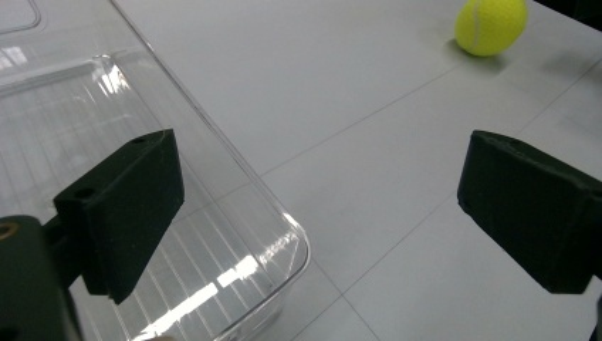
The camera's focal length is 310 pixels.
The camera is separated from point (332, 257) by 18 centimetres.
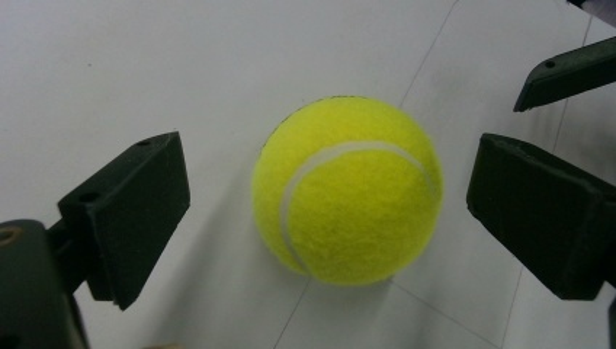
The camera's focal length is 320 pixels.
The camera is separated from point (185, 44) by 16 centimetres.
